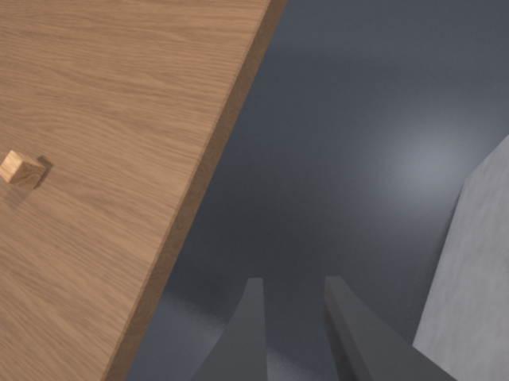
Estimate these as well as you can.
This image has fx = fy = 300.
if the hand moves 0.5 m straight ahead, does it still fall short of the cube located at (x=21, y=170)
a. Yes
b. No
b
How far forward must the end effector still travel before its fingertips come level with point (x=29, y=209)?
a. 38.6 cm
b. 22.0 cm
b
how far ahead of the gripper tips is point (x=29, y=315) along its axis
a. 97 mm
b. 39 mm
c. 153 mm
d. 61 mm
c
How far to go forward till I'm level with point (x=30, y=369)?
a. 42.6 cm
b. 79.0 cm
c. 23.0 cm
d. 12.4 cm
d
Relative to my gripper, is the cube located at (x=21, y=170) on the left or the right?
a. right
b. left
b
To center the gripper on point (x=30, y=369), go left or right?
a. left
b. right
a
